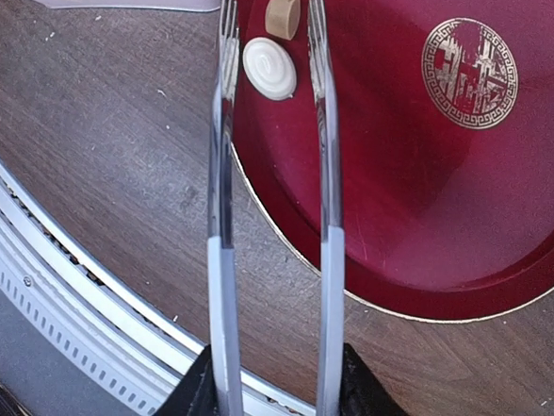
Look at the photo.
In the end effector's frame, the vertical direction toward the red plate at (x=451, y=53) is up.
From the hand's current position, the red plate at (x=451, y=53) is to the right.
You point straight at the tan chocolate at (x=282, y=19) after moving 0.3cm right and 10.7cm up.
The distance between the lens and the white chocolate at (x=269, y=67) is 16.5cm.
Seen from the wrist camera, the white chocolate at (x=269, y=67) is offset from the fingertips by 0.4cm left.
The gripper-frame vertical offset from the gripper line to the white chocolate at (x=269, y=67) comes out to 8.0cm up.
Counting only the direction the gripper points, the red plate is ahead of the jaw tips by 11.7cm.
